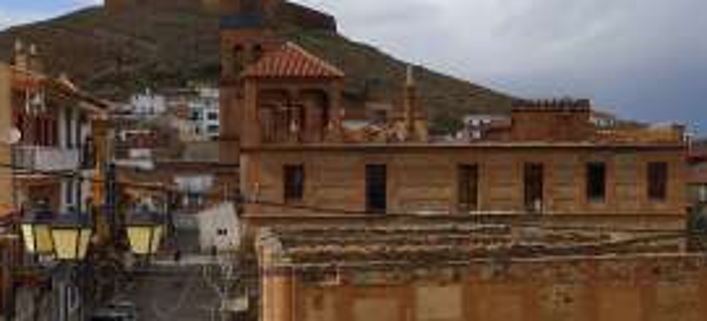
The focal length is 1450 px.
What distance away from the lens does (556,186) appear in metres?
46.1

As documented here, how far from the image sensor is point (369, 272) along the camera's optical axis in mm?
27364

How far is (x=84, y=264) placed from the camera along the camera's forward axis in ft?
46.1

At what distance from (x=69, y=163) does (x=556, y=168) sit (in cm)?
1565

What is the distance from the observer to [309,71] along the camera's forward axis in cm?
4707

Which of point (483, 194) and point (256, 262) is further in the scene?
point (483, 194)

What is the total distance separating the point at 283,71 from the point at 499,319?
20.1 meters

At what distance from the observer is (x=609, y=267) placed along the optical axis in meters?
29.5

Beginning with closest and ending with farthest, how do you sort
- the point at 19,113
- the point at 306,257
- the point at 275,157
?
1. the point at 306,257
2. the point at 19,113
3. the point at 275,157

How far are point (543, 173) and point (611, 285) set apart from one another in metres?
16.6

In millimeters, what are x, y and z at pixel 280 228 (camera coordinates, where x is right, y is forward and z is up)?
(-2123, 42171, -1973)

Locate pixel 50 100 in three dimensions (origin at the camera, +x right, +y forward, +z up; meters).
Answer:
(-8.10, 38.40, 1.63)

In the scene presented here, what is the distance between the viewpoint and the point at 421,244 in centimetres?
3320

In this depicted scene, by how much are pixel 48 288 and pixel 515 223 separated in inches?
611

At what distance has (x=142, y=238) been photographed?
14.3 metres

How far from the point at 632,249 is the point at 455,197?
1082 cm

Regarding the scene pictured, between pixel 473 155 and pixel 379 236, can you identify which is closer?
pixel 379 236

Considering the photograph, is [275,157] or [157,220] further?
[275,157]

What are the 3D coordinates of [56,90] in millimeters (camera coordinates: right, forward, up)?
(-8096, 39074, 1937)

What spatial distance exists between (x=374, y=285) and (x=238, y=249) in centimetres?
1964

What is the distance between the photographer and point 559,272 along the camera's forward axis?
29.0 m

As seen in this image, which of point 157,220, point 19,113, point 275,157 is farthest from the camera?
point 275,157

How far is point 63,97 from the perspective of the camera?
4063 centimetres
